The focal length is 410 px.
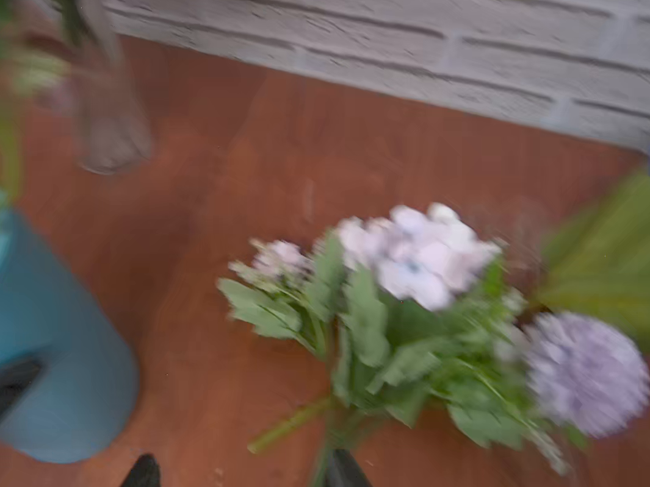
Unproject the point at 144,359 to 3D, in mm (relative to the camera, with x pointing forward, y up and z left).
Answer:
(327, -93, 154)

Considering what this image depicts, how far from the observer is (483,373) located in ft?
0.958

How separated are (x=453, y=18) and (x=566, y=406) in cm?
36.4

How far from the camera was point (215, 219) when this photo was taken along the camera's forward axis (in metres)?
0.410

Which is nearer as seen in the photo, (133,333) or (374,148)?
(133,333)

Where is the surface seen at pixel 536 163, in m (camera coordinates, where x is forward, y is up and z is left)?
(0.504, 0.083, -0.224)

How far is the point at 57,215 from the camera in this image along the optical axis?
0.386m

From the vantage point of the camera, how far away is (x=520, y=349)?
0.978 ft

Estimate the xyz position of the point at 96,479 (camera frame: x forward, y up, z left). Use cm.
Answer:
(27.8, -16.4, 17.0)

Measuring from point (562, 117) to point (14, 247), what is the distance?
22.04 inches

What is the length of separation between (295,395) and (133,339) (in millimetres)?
147

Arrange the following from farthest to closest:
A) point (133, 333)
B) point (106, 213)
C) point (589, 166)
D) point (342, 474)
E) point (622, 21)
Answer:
point (589, 166)
point (622, 21)
point (106, 213)
point (133, 333)
point (342, 474)

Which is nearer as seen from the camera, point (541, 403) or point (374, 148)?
point (541, 403)

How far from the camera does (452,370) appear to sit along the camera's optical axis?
0.973 ft

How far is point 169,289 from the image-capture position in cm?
36.4

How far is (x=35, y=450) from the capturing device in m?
0.238

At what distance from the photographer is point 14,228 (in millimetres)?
154

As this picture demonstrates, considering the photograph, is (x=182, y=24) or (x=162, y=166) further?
(x=182, y=24)

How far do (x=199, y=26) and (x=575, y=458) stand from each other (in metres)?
0.561

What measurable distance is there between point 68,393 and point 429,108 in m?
0.482

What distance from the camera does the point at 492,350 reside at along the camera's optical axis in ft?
0.991

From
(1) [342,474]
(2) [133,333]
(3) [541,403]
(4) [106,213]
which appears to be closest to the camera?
(1) [342,474]
